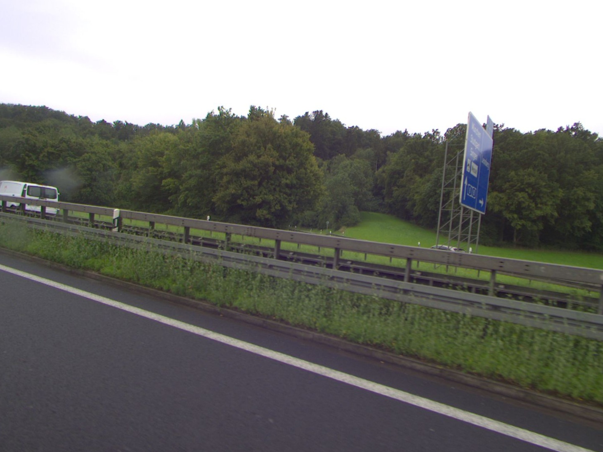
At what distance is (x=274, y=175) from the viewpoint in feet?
120

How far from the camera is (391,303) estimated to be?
7.25m

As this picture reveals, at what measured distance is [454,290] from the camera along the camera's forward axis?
19.8ft

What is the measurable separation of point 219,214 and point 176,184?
12.2 meters

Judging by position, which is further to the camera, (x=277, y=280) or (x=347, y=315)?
(x=277, y=280)

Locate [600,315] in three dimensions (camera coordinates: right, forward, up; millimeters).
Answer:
(4051, 5505, -1161)

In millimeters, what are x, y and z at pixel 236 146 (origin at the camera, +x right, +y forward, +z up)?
(-5661, 36588, 6644)

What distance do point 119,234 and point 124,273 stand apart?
1.28 m

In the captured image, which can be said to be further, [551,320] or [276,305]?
[276,305]

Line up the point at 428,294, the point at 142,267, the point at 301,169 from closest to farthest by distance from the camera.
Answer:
the point at 428,294 → the point at 142,267 → the point at 301,169

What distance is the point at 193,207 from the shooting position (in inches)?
1955

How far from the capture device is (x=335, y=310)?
688 centimetres

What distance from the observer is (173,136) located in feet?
202

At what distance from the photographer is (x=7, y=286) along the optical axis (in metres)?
7.42

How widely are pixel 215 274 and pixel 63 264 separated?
16.1 feet

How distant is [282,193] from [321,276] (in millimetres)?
29360

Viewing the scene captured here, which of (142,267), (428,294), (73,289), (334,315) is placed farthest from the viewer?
(142,267)

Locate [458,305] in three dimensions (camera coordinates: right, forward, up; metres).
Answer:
(2.30, 6.01, -1.12)

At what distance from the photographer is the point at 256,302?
7.37 meters

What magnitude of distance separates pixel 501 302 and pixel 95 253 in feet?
30.5

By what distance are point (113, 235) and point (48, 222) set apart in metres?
3.15

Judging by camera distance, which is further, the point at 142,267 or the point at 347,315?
the point at 142,267

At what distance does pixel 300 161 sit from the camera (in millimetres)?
37631
